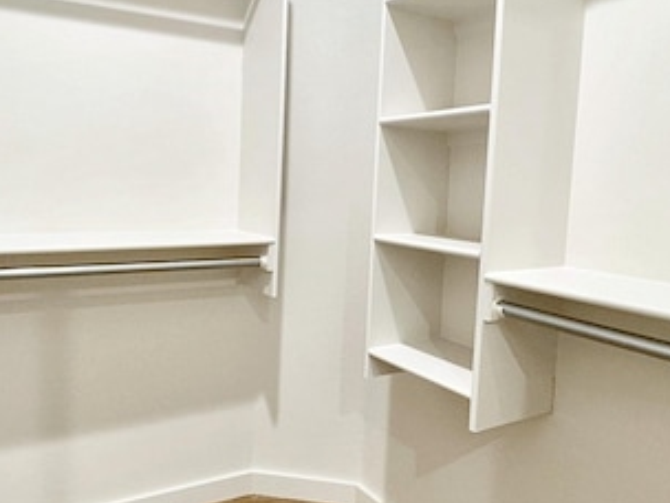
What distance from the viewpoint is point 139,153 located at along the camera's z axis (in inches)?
70.1

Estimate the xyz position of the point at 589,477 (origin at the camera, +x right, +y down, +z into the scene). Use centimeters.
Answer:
(60, 54, 146)

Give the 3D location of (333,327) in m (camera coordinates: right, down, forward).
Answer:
(-0.03, 0.28, 2.10)

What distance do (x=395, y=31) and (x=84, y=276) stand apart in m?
1.24

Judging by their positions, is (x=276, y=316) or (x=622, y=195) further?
(x=276, y=316)

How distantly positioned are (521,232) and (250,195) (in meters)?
0.95

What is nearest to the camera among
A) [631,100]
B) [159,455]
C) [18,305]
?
[631,100]

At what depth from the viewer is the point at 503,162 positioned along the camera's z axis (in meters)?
1.32

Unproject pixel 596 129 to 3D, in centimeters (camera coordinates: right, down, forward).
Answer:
(60, -30, 141)

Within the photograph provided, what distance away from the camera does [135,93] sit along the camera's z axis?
1752 millimetres

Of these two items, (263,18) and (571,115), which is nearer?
(571,115)

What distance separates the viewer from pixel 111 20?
1.67m

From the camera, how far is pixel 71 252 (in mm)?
1495

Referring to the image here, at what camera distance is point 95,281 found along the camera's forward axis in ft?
5.71

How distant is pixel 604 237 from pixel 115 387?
1.54 metres

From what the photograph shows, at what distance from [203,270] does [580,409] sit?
3.97 ft

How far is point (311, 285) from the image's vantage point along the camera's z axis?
2.08 m

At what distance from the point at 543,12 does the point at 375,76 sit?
28.9 inches

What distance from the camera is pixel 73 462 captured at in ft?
5.82

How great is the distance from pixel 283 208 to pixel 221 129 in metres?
0.37

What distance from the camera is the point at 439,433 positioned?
1858mm

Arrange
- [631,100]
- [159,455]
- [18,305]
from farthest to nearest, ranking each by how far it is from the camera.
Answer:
[159,455], [18,305], [631,100]
